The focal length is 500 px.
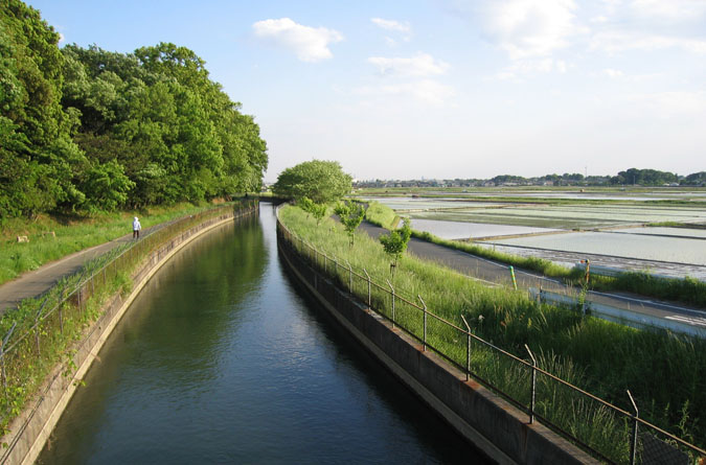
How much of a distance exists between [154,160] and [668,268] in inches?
1787

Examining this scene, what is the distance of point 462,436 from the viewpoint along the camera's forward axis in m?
10.2

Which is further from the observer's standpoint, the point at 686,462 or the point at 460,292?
the point at 460,292

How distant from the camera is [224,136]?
72000mm

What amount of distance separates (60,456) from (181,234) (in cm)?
3333

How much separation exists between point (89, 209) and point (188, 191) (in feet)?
64.8

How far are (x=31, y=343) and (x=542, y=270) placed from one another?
21.8m

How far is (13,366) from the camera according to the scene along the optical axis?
981 centimetres

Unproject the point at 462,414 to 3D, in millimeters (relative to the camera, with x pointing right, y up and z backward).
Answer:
(2224, -3685, -10109)

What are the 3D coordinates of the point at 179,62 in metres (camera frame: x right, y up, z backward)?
(-24.64, 24.20, -70.88)

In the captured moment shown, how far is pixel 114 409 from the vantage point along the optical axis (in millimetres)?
11977

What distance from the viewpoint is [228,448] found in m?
10.1

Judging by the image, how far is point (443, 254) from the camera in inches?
1253

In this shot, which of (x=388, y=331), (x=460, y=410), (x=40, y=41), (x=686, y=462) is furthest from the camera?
(x=40, y=41)

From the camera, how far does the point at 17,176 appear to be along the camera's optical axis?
2627 cm

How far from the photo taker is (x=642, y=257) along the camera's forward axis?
33.5 m

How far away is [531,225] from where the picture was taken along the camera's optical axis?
58781 mm

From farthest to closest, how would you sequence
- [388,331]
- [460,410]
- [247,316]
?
[247,316], [388,331], [460,410]

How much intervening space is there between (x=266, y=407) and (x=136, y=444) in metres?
2.93

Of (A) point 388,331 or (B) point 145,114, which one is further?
(B) point 145,114

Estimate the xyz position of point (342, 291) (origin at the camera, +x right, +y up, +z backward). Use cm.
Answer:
(-41, -229, -1955)

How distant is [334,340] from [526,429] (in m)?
10.1

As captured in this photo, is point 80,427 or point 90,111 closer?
point 80,427
